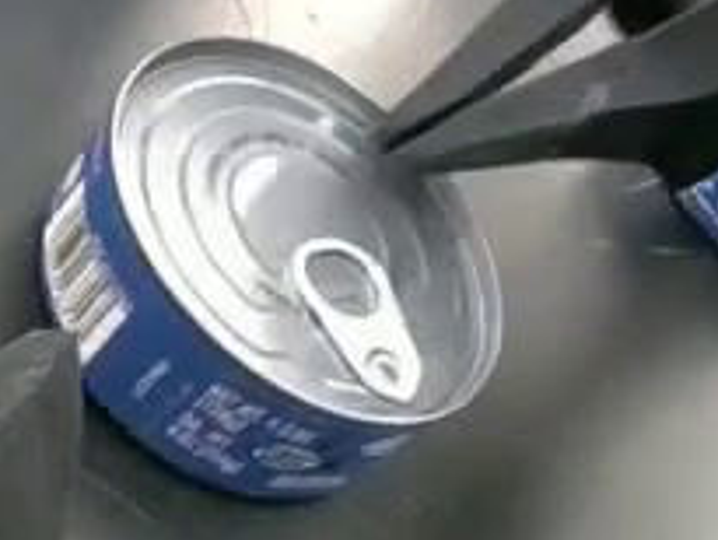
### How far is the spot at (337,369) from me, looking through this camera? Use inches.
7.5

### Which is further into the scene, the spot at (523,383) or the blue tin at (274,278)?
spot at (523,383)

### Compute the depth of the spot at (628,373) in camera coordinates. Use inches.
12.1

